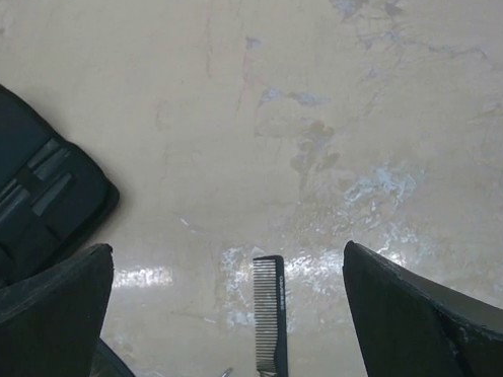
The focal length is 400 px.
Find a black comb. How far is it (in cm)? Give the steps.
Position in the image: (268, 269)
Edges: (257, 349), (286, 348)
Size in the image = √((286 − 257)² + (349 − 348)²) = 29 px
True size ≈ 2.6 cm
Depth = focal length × true size ÷ size in the image = 400 × 2.6 ÷ 29 = 35.9 cm
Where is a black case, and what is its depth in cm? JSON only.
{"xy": [0, 198], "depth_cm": 42.5}
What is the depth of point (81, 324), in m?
0.119
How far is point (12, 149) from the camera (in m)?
0.430
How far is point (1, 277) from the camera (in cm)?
39.7
